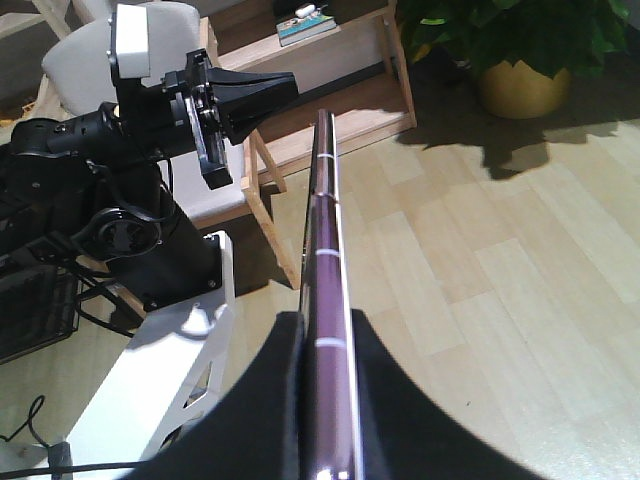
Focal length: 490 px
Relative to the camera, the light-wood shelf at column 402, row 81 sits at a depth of 1.71 metres.
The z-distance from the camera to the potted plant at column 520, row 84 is 1.59 metres.
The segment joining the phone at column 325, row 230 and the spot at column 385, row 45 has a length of 1.91 metres.
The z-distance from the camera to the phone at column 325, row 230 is 0.12 metres.
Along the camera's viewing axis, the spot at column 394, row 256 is 1.48 metres out.
